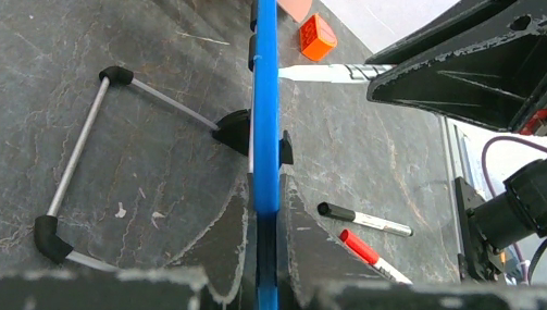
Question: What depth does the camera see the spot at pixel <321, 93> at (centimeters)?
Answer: Looking through the camera, the spot at pixel <321, 93> is about 57.3 cm away.

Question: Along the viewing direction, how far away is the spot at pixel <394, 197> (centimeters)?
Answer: Seen from the camera, the spot at pixel <394, 197> lies at a depth of 54.5 cm.

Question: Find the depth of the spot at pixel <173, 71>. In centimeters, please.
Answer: The spot at pixel <173, 71> lies at roughly 39.6 cm from the camera.

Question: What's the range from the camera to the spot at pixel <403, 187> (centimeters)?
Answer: The spot at pixel <403, 187> has a depth from the camera of 57.9 cm.

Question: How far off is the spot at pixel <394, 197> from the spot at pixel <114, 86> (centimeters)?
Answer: Between the spot at pixel <114, 86> and the spot at pixel <394, 197>, the distance is 34.1 cm.

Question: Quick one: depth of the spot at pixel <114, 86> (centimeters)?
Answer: The camera sees the spot at pixel <114, 86> at a depth of 33.9 cm.

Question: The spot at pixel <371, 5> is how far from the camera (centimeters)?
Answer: The spot at pixel <371, 5> is at a depth of 81.2 cm.

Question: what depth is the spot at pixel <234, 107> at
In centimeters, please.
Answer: In camera coordinates, the spot at pixel <234, 107> has a depth of 43.0 cm.

